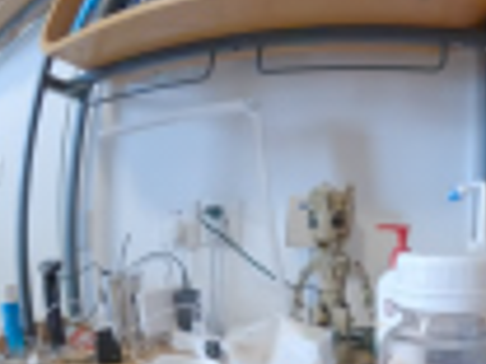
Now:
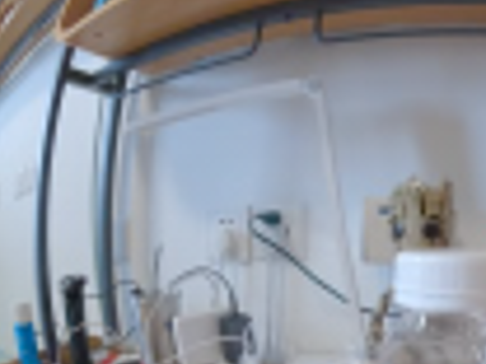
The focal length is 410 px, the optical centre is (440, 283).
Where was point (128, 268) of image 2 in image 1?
[90, 254]
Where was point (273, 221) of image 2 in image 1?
[216, 214]
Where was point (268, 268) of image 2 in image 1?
[211, 252]
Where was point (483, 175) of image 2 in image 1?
[382, 178]
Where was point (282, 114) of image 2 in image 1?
[225, 125]
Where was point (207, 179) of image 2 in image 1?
[162, 178]
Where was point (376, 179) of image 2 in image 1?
[298, 181]
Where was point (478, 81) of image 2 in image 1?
[382, 102]
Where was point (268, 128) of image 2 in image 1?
[213, 137]
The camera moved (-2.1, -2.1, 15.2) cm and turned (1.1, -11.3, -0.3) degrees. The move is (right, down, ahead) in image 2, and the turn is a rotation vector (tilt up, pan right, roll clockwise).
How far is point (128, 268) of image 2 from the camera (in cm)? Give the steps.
Same point in image 1: (90, 254)
Lens distortion: too large to triangulate
Estimated depth ≈ 58.7 cm
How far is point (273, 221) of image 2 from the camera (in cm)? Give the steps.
Same point in image 1: (216, 214)
Lens distortion: too large to triangulate
Estimated depth ≈ 54.5 cm
